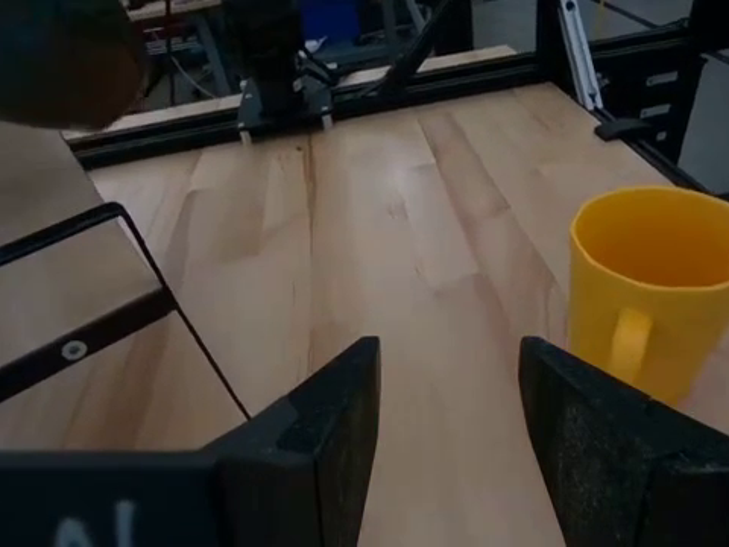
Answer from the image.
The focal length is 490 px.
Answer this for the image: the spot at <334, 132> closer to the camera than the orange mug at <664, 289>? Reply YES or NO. NO.
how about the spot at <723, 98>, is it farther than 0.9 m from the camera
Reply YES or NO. YES.
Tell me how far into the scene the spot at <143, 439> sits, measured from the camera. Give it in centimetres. 31 cm.
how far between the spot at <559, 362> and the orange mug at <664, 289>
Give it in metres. 0.15 m.
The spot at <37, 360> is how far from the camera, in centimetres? 17 cm.
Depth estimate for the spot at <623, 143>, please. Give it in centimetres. 49 cm.
